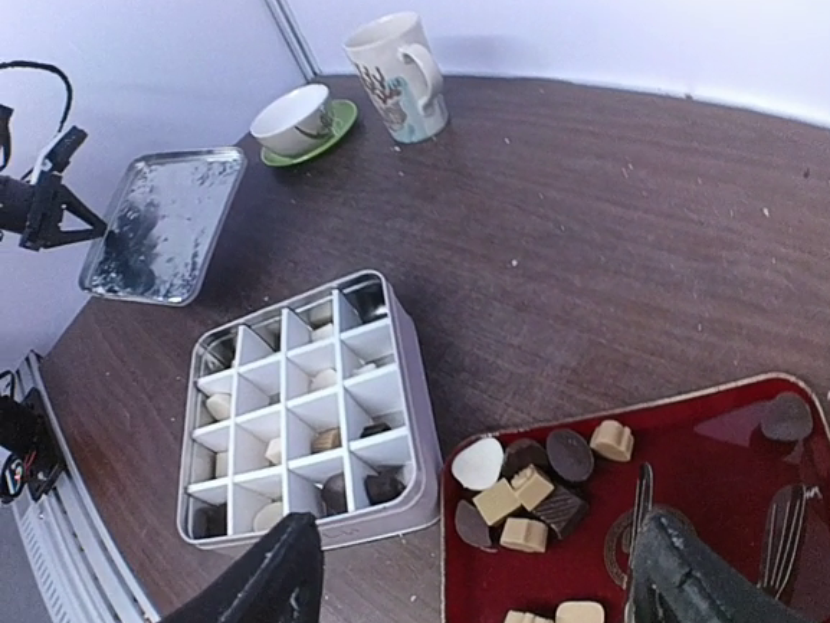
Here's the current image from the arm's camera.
1. To open up the sideways distance to the tan cube at (612, 439), should the arm shift left or right as seen by the wrist camera? Format: JSON
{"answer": "left"}
2. Would nudging the tan cube at (612, 439) a little to the left in the camera's view make the gap between the tan cube at (612, 439) and the gripper larger or smaller? Format: JSON
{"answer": "smaller"}
